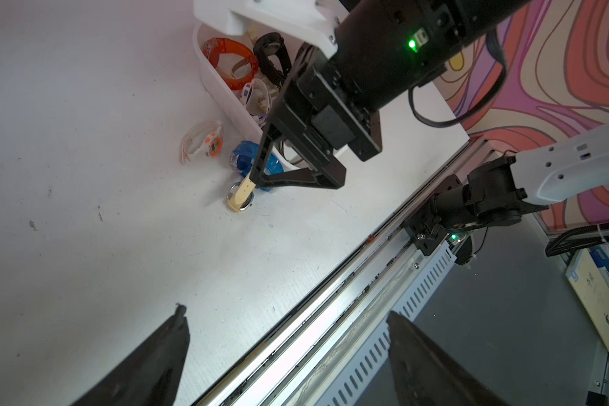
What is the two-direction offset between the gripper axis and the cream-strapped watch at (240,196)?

Left: 5.1 cm; down: 2.8 cm.

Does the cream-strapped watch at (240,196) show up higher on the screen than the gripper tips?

Yes.

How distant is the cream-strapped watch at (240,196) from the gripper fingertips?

18.5 cm.

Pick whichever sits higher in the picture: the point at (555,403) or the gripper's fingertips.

The gripper's fingertips.

